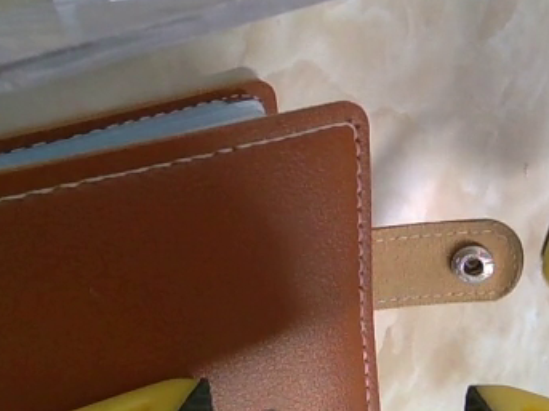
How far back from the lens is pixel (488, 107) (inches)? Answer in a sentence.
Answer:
Pixel (488, 107) is at a depth of 7.9 inches.
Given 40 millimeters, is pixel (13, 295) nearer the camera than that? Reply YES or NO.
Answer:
NO
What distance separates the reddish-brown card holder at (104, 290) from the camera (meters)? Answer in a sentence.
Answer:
The reddish-brown card holder at (104, 290) lies at roughly 0.085 meters from the camera.
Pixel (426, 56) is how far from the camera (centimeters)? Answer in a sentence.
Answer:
Pixel (426, 56) has a depth from the camera of 17.0 centimeters.
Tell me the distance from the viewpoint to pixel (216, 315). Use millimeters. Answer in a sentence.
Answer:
Relative to the camera, pixel (216, 315) sits at a depth of 94 millimeters.
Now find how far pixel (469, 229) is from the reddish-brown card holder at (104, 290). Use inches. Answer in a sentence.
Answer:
A straight line from the reddish-brown card holder at (104, 290) to pixel (469, 229) would be 2.8 inches long.
